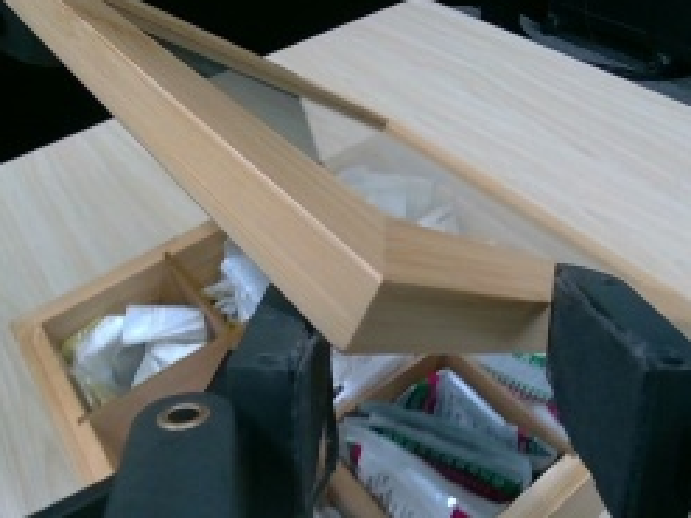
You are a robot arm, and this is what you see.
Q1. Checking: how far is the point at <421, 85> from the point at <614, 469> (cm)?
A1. 53.0 cm

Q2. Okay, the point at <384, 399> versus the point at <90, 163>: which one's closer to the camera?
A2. The point at <384, 399>

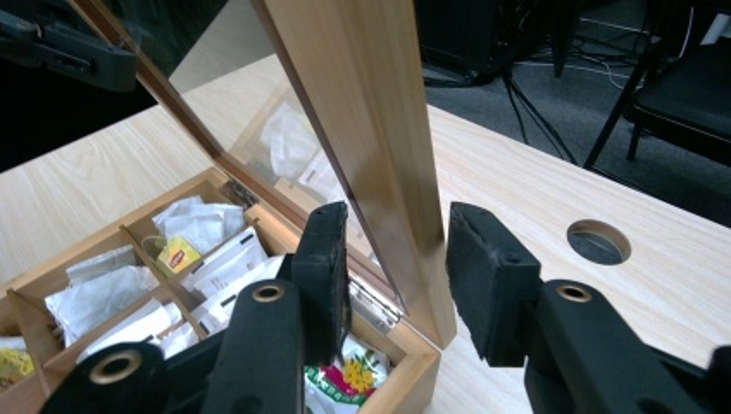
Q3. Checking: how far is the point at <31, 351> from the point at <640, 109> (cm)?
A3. 107.6 cm

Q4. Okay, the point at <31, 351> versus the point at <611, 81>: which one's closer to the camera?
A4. The point at <31, 351>

